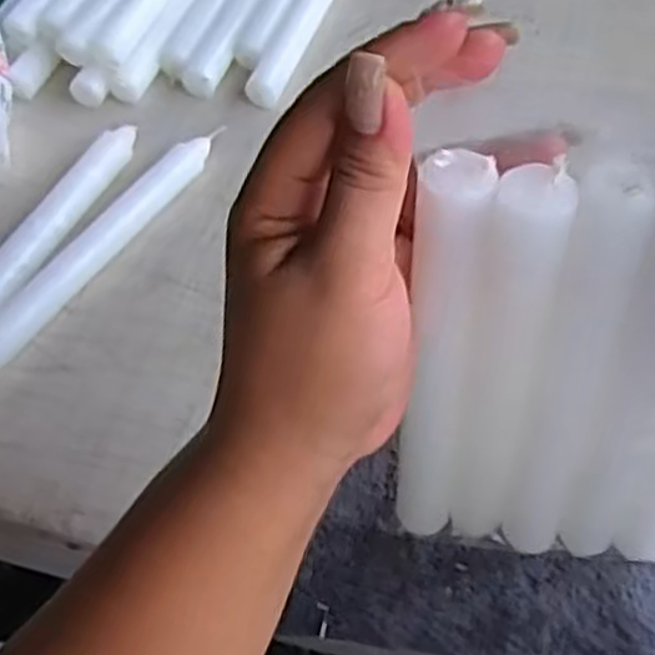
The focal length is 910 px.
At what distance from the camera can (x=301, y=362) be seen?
23.6 centimetres

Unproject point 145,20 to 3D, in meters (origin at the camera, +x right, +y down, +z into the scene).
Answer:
(-0.126, -0.212, 0.628)

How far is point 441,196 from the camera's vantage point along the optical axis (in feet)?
0.84

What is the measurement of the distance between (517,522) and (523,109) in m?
0.32

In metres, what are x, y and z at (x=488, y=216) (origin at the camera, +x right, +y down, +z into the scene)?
(0.045, -0.031, 0.257)

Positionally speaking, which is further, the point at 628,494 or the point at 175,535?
the point at 628,494

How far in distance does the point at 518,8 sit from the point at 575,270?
0.45 m

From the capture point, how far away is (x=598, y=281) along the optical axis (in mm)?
270

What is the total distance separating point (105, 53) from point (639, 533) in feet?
1.46

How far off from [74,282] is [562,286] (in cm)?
31.3

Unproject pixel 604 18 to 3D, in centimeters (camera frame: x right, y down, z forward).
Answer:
(19.8, -22.2, 65.1)

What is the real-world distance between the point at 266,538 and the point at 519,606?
0.548 feet

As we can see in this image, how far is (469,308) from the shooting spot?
289mm

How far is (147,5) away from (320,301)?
1.564ft

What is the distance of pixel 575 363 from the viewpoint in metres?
0.30

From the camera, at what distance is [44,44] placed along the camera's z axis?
0.63 metres

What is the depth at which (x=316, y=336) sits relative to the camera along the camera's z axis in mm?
233

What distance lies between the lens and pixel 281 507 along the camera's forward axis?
0.840 feet

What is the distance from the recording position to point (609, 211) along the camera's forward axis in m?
0.25
